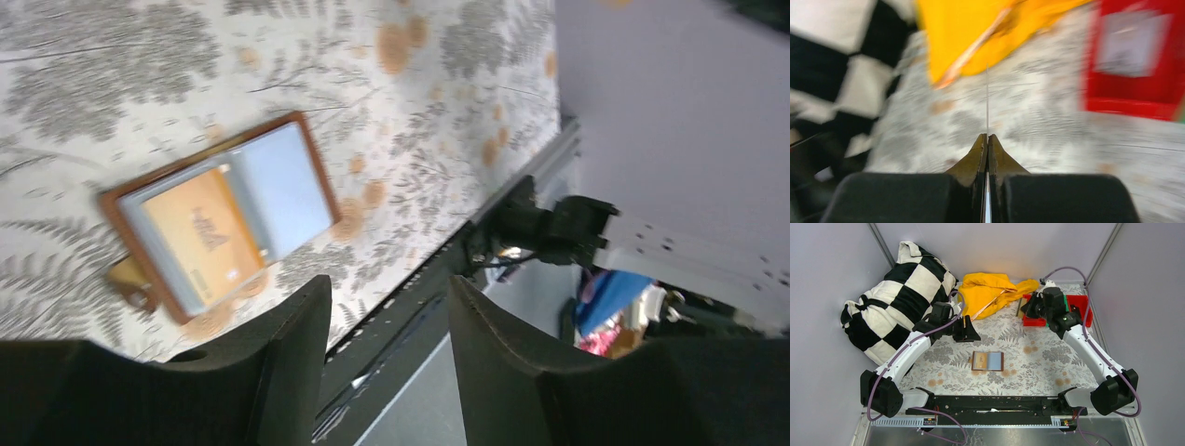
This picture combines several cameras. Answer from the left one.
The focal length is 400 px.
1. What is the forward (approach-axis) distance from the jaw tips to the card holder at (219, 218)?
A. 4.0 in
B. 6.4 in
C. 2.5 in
A
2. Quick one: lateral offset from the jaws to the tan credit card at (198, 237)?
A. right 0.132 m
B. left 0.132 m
B
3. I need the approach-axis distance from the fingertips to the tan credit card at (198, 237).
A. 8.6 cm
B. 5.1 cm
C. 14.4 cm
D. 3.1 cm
A
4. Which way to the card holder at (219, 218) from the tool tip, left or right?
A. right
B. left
B
